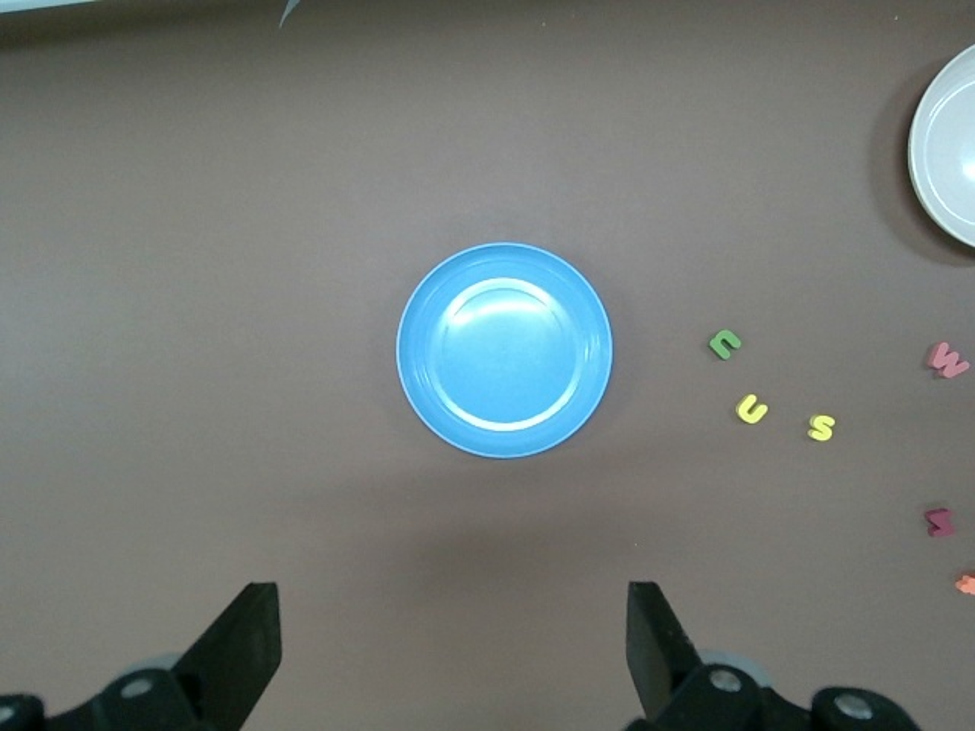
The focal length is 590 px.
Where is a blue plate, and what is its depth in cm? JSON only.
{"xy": [506, 338], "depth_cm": 55.8}
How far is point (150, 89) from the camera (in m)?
0.555
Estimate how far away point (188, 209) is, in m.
0.560
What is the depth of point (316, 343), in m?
0.566
